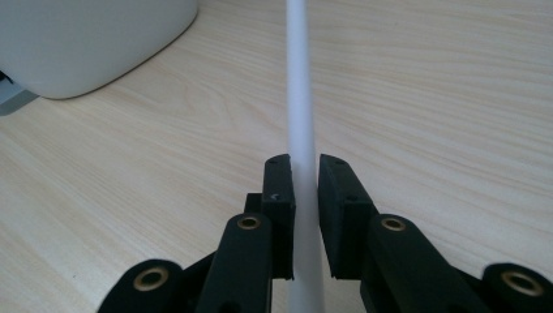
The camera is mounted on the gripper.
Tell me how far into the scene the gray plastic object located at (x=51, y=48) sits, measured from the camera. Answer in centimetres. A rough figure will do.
20 cm
